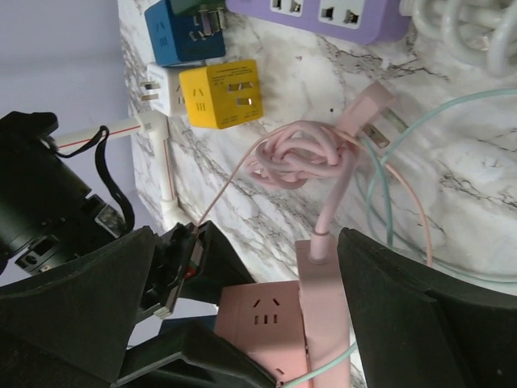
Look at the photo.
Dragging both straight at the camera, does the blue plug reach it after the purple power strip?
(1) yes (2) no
(1)
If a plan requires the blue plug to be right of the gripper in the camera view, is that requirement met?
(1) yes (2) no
(2)
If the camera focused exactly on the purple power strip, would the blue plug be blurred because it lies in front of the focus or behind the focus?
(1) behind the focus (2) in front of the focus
(1)
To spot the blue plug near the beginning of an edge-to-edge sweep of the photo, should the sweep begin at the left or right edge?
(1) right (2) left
(2)
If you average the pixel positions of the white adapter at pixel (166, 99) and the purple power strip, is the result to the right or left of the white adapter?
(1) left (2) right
(2)
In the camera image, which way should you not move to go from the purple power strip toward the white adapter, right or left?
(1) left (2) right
(2)
